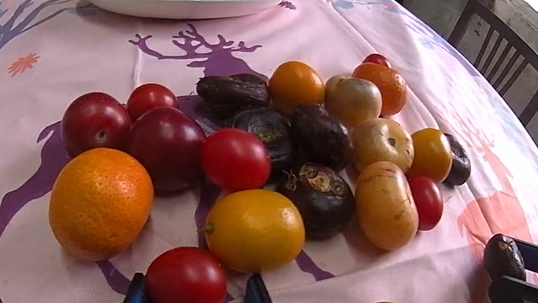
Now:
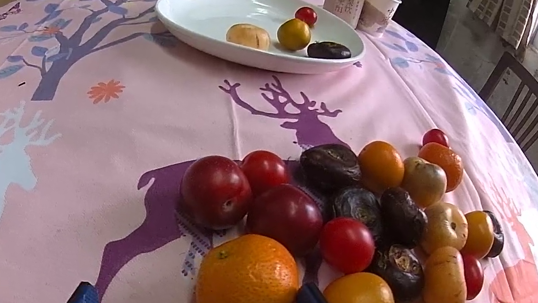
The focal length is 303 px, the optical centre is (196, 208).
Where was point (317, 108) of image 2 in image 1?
[233, 46]
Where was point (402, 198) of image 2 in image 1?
[312, 111]
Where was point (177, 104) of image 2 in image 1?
[85, 62]
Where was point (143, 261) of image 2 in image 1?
[33, 206]
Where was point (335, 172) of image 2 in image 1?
[230, 92]
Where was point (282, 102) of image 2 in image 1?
[195, 45]
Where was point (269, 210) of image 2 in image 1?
[140, 134]
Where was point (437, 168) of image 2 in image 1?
[366, 83]
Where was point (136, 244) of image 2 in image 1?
[29, 192]
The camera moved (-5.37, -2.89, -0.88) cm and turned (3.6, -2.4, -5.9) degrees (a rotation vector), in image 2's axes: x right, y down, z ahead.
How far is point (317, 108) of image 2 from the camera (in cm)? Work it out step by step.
Match in image 1: (233, 46)
Lens distortion: too large to triangulate
Estimated depth ≈ 24.5 cm
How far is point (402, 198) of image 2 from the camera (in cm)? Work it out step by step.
Match in image 1: (312, 111)
Lens distortion: too large to triangulate
Estimated depth ≈ 15.3 cm
